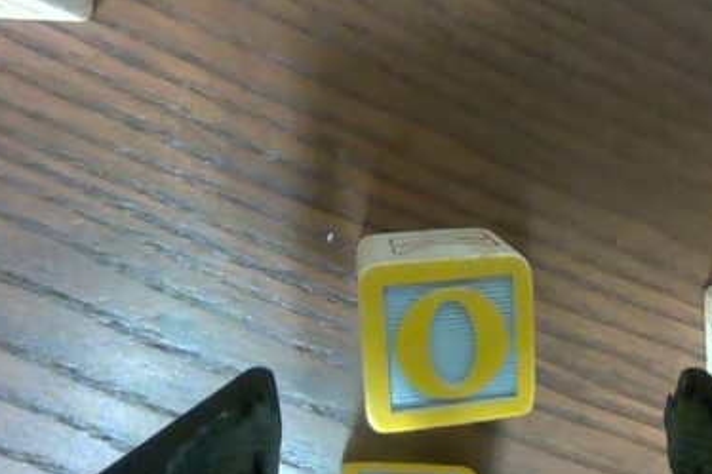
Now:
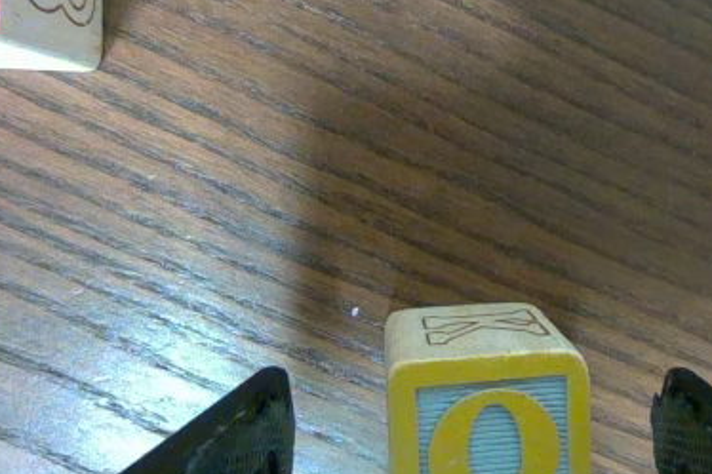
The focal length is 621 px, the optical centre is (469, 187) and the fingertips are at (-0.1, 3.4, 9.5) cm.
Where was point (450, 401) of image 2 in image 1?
[413, 298]
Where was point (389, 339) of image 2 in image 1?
[360, 258]
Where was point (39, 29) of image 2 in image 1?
out of view
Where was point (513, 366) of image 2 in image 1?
[466, 267]
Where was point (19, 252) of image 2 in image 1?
[24, 186]
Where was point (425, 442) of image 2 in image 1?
[392, 334]
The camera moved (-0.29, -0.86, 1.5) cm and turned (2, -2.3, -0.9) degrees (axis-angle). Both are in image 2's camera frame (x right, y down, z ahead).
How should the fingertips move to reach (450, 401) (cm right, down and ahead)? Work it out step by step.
Match in image 1: (413, 298)
Lens distortion: small
Corrected for the turn = (413, 298) rotated by (-2, 2.3, 0.9) degrees = (436, 319)
Parallax in y = 319 − 401 = -82 px
Pixels from centre = 319 − 187 = 132 px
Depth = (focal length × move down − pixels from centre × move ahead) ÷ parallax = (621 × (-0.86) − 132 × 1.5) ÷ (-82) = (-534.06 − 198) ÷ (-82) = -732.06 ÷ (-82) = 8.9 cm
Right of the camera = (x − centre x) × depth ÷ focal length = (450 − 469) × 8.9 ÷ 621 = -0.3 cm
Down from the camera = (y − centre y) × depth ÷ focal length = (401 − 187) × 8.9 ÷ 621 = 3.1 cm
Offset = (right, down, depth) − fingertips = (-0.3, 3.1, 8.9) − (-0.1, 3.4, 9.5) = (-0.2, -0.3, -0.6) cm
Between the fingers? yes
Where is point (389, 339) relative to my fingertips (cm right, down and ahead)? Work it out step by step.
Match in image 1: (360, 258)
Lens distortion: small
Corrected for the turn = (360, 258) rotated by (-2, 2.3, 0.9) degrees = (384, 278)
Parallax in y = 278 − 339 = -61 px
Pixels from centre = 278 − 187 = 91 px
Depth = (focal length × move down − pixels from centre × move ahead) ÷ parallax = (621 × (-0.86) − 91 × 1.5) ÷ (-61) = (-534.06 − 136.5) ÷ (-61) = -670.56 ÷ (-61) = 11.0 cm
Right of the camera = (x − centre x) × depth ÷ focal length = (389 − 469) × 11.0 ÷ 621 = -1.4 cm
Down from the camera = (y − centre y) × depth ÷ focal length = (339 − 187) × 11.0 ÷ 621 = 2.7 cm
Offset = (right, down, depth) − fingertips = (-1.4, 2.7, 11.0) − (-0.1, 3.4, 9.5) = (-1.3, -0.7, 1.5) cm
Between the fingers? no
